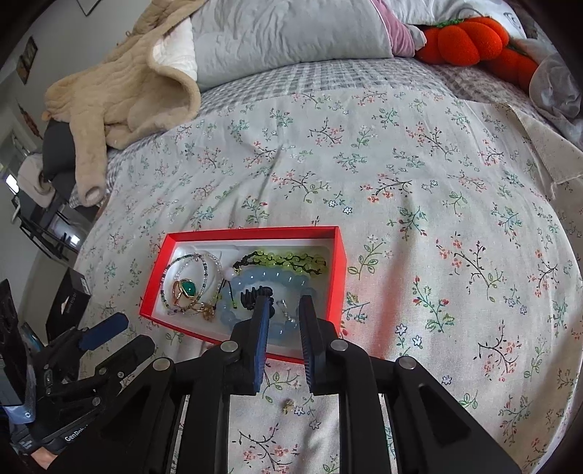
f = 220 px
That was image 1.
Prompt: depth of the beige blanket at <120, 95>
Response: Roughly 24 inches.

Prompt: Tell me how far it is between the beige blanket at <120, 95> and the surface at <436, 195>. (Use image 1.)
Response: Somewhere around 45 inches.

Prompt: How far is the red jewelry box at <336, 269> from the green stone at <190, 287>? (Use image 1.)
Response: approx 5 inches

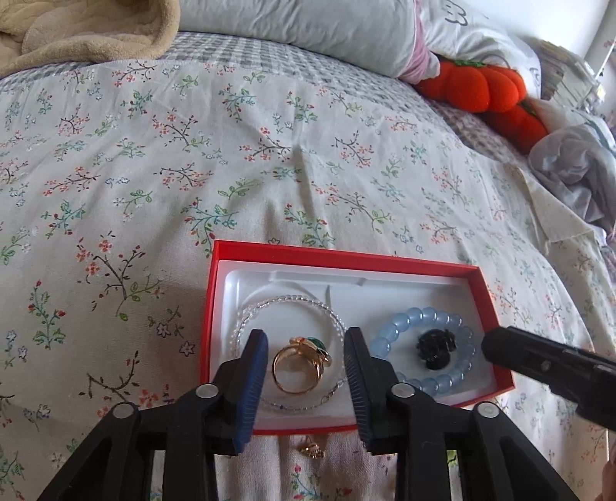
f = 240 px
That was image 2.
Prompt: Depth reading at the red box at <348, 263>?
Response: 6 inches from the camera.

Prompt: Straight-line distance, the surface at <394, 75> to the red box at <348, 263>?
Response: Looks like 25 inches.

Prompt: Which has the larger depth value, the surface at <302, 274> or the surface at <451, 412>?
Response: The surface at <302, 274> is farther.

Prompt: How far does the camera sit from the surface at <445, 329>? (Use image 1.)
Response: About 6 inches from the camera.

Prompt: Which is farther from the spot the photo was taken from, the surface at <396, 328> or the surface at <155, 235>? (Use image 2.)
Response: That would be the surface at <155, 235>.

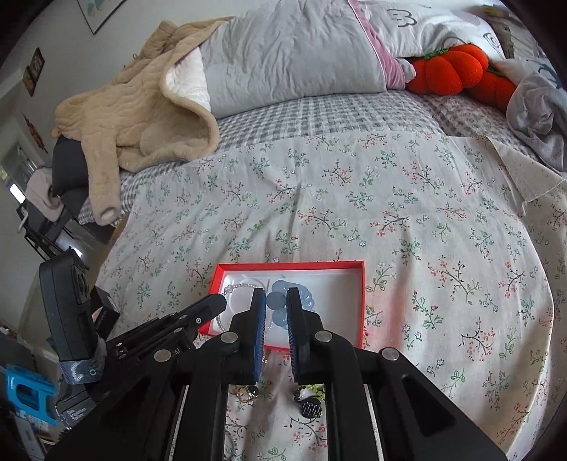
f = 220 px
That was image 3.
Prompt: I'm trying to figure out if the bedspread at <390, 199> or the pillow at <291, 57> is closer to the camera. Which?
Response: I'd say the bedspread.

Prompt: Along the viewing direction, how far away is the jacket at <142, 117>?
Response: Maybe 29 inches.

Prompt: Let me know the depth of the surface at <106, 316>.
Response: 13 inches.

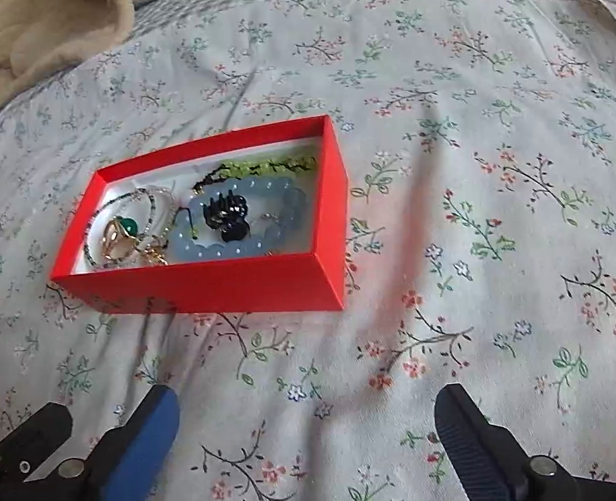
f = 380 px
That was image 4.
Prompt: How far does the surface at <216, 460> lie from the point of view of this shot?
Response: It's about 7 inches away.

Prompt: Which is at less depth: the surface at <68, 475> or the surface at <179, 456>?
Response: The surface at <68, 475> is the nearer one.

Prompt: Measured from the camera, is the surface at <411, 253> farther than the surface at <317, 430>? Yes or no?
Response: Yes.

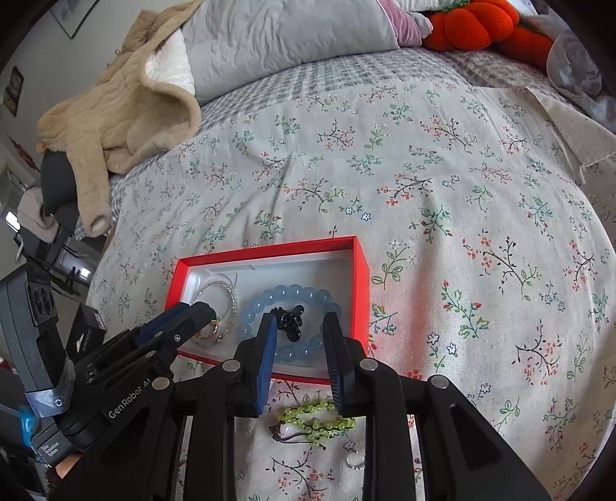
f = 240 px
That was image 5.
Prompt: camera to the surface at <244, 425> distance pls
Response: Looks like 7 inches.

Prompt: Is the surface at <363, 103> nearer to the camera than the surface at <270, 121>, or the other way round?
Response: The surface at <363, 103>, it seems.

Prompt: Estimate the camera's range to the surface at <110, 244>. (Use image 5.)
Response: Its depth is about 21 inches.

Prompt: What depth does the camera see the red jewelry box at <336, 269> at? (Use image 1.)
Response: Close to 6 inches.

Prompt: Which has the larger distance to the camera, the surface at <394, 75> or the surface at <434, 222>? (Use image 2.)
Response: Farther: the surface at <394, 75>

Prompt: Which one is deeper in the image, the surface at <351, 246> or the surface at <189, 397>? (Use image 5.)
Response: The surface at <351, 246> is further away.

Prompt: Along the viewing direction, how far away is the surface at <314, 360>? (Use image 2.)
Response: Approximately 5 inches.

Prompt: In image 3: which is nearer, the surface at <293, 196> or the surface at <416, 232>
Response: The surface at <416, 232> is nearer.

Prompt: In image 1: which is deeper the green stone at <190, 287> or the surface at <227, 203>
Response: The surface at <227, 203> is the farther one.

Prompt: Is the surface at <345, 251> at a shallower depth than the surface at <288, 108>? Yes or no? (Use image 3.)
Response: Yes.

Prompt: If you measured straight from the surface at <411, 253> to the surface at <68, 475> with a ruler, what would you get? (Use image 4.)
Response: Best guess: 8 inches.

